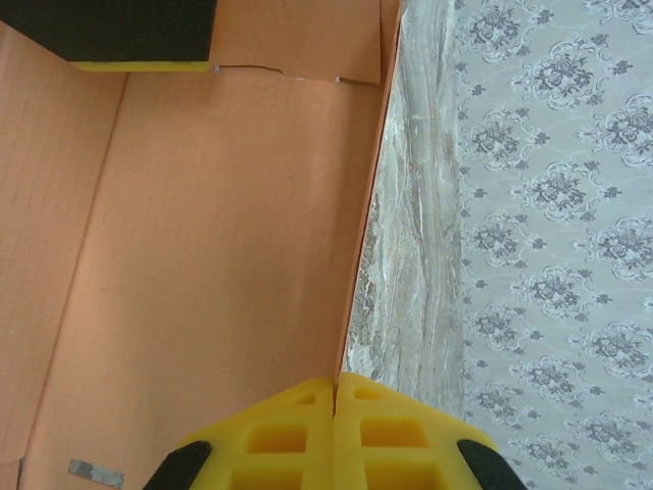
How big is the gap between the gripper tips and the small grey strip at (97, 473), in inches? ~4.0 in
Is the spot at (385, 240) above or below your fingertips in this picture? above
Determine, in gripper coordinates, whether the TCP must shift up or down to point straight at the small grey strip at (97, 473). down
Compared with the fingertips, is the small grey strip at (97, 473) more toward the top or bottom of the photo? bottom
